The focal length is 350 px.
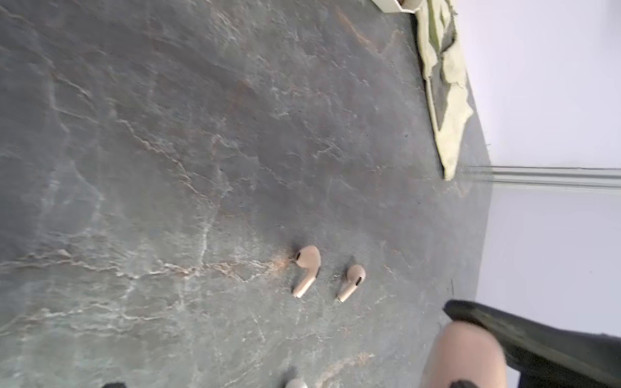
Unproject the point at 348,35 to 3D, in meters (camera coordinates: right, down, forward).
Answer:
(0.027, -0.110, 0.268)

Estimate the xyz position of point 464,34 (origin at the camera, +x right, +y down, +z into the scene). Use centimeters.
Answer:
(22.1, -21.7, 53.9)

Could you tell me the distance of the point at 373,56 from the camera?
0.990 ft

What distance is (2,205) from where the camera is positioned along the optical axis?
102 millimetres

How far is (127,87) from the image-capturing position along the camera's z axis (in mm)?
133

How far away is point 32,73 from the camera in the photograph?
10.7cm

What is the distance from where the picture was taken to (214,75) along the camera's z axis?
0.167 metres

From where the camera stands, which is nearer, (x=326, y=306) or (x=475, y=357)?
(x=475, y=357)

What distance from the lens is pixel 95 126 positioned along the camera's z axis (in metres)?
0.124

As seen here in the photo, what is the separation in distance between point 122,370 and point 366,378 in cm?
25.5

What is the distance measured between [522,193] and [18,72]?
3.141 feet

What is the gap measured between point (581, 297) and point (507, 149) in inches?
12.25

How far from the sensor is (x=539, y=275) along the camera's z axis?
2.593 feet

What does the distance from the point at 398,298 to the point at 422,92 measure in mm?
215

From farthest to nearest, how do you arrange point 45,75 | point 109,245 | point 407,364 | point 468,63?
point 468,63
point 407,364
point 109,245
point 45,75

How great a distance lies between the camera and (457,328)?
0.119 meters

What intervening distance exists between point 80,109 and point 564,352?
179mm

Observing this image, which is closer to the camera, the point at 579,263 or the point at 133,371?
the point at 133,371

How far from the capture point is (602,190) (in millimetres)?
797

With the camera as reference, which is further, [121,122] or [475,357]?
[121,122]

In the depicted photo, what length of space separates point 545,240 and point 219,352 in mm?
838

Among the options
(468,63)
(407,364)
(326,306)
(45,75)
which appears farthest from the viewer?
(468,63)

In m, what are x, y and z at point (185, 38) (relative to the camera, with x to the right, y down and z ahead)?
(-0.056, -0.064, 0.153)
